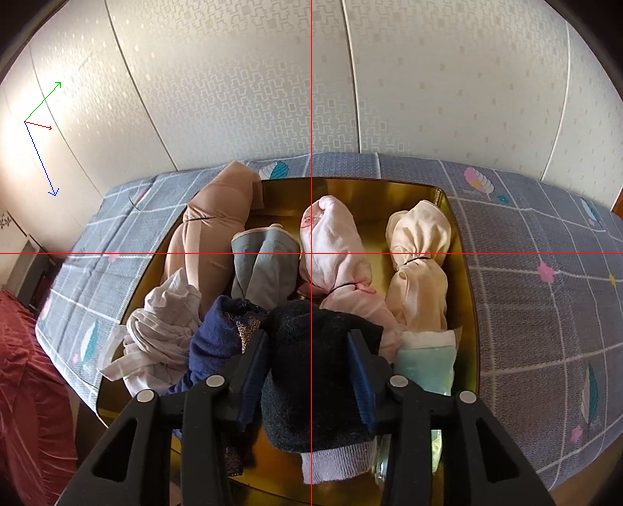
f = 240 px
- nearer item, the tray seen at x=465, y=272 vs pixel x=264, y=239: The tray seen at x=465, y=272
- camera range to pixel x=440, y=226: 15 cm
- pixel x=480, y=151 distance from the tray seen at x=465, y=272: 28 cm
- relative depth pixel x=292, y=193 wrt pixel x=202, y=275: 6 cm
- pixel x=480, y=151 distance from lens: 26 cm
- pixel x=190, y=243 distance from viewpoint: 18 cm
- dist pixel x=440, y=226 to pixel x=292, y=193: 14 cm
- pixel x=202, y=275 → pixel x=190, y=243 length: 3 cm
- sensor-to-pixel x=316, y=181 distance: 21 cm
